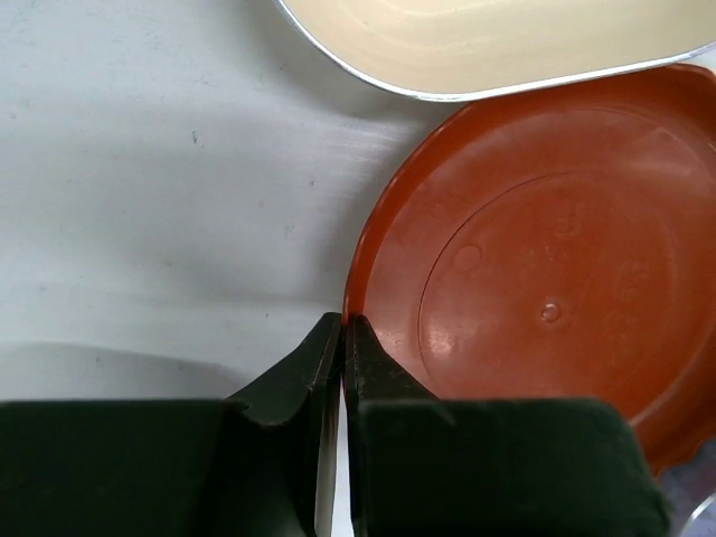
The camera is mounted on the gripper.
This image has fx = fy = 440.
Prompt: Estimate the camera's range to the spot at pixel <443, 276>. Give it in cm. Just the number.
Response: 15.5

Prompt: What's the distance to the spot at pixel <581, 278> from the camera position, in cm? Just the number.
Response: 15.9

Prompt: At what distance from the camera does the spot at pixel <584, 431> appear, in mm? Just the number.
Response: 32

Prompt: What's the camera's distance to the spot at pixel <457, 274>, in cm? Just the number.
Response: 15.5

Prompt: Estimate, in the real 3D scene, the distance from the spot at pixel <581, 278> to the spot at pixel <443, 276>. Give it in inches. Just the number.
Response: 2.0

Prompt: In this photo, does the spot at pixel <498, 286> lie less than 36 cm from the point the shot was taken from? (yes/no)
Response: yes

